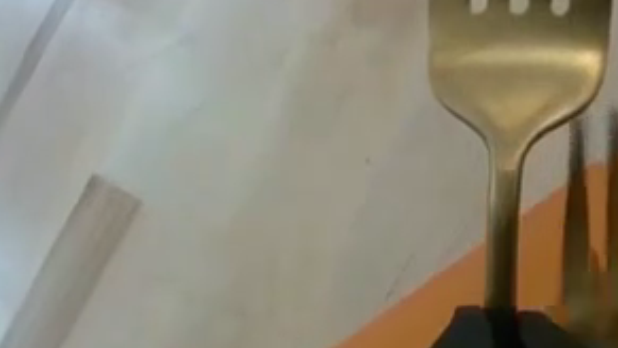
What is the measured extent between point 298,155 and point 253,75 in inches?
1.25

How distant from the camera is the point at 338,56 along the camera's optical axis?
0.214 metres

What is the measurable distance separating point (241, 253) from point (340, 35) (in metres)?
0.073

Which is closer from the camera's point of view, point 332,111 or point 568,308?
point 568,308

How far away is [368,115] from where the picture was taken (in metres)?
0.205

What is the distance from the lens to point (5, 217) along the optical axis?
9.91 inches

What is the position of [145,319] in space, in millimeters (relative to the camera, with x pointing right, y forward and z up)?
(-49, 220, -45)

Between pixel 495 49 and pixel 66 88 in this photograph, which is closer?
pixel 495 49

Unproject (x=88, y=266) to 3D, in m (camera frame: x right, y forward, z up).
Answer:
(-0.069, 0.233, -0.030)

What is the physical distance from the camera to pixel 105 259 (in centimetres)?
23.1

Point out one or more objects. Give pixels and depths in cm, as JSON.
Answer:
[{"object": "gold fork", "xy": [521, 56], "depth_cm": 9.9}]

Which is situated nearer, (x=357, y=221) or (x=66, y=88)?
(x=357, y=221)

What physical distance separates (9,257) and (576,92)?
206 mm

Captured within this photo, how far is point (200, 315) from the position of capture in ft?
0.697

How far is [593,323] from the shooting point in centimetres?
11.7

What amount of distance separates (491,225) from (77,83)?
0.617 feet

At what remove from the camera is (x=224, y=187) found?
0.220 meters

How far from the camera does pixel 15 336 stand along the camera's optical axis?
9.37 inches
